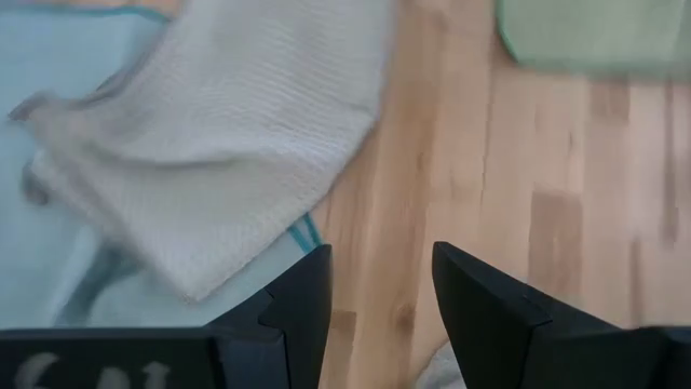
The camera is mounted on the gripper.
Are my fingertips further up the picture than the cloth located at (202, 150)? Nope
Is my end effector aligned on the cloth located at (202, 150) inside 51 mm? Nope
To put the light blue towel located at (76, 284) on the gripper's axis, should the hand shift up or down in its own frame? down
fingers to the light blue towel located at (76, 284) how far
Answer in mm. 235
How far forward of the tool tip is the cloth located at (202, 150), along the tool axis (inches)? 6.3
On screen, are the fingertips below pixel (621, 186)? Yep
